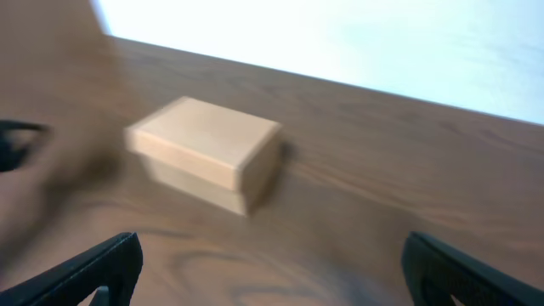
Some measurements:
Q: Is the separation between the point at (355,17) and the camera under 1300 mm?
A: yes
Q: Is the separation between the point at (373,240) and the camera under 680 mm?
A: yes
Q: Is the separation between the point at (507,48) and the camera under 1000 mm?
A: yes
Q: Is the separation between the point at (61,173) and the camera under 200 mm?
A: no
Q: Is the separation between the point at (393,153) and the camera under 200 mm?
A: no
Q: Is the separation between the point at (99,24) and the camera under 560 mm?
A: no
